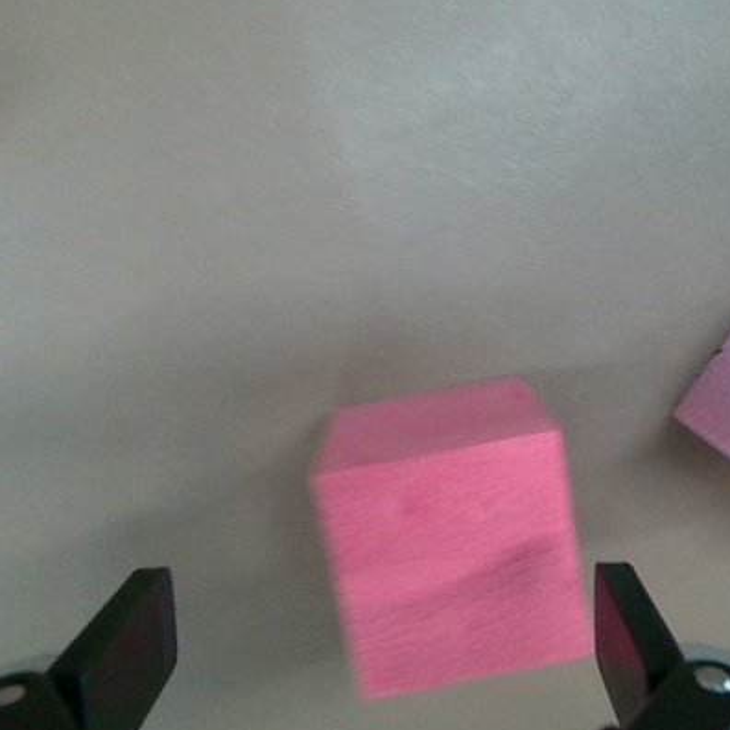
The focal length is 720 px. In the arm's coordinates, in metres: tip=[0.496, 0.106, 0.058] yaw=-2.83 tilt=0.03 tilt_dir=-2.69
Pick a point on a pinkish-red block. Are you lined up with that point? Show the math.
Pinkish-red block: at (441, 491)
Where the gripper would land: (385, 563)
Error right in the image ~ 0.014 m
Error up in the image ~ 0.018 m
Image right, in the arm's axes = (cos(yaw), sin(yaw)) = (cos(-2.83), sin(-2.83)) = (-0.952, -0.307)
Image up, in the arm's axes = (-sin(yaw), cos(yaw)) = (0.307, -0.952)
Move = error right * image right + error up * image up = 0.014 * (-0.952, -0.307) + 0.018 * (0.307, -0.952) = (-0.008, -0.021) m
Goal = tip + move = (0.496, 0.106) + (-0.008, -0.021) = (0.488, 0.085) m
Distance to move = sqrt((-0.008)**2 + (-0.021)**2) = 0.022 m
Lined up (within 0.02 m)? 0.022 >= 0.02, so no
